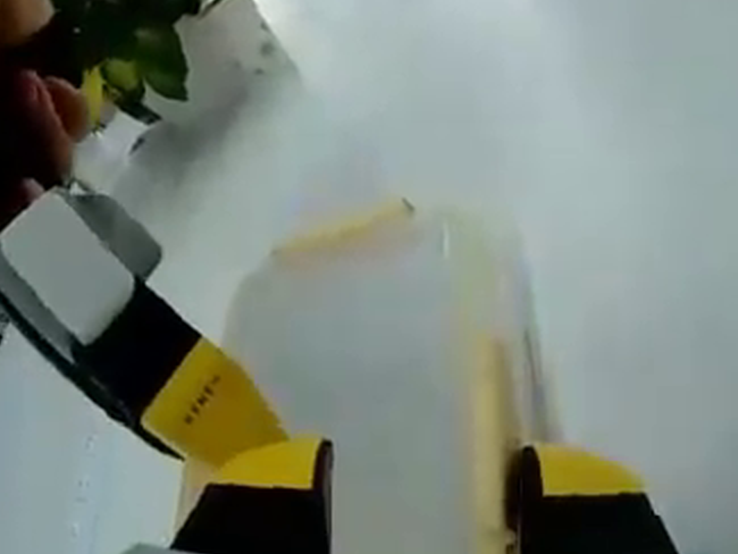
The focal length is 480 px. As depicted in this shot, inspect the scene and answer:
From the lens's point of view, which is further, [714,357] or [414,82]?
[414,82]

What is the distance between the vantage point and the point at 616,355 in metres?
0.167

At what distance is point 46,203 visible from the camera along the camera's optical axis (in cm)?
8.4

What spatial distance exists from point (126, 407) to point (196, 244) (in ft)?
1.091

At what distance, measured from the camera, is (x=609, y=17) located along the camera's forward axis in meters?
0.259

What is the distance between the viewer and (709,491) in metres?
0.122

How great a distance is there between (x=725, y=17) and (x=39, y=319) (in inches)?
13.84

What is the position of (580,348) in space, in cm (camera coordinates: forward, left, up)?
(17.8, -8.3, -3.0)

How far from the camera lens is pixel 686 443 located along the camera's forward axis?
135 millimetres

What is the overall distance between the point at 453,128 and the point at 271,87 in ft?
0.976

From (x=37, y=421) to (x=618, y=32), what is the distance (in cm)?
69.1

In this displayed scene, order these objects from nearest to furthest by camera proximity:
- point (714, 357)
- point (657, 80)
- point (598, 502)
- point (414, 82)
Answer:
point (598, 502)
point (714, 357)
point (657, 80)
point (414, 82)

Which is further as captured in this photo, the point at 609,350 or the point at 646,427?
the point at 609,350

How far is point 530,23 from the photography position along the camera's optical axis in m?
0.302

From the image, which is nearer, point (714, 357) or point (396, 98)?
point (714, 357)

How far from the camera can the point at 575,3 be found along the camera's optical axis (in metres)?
0.286

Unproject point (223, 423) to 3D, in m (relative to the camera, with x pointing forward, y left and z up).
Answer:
(0.105, 0.034, -0.034)

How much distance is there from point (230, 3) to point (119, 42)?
5.18 inches

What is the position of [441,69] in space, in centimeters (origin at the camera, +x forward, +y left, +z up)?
(33.1, -5.2, 15.4)

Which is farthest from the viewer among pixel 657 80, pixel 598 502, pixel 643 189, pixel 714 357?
pixel 657 80

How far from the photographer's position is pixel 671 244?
172 mm

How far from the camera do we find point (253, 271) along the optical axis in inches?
12.98

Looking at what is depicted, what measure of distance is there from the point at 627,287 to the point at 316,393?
6.07 inches
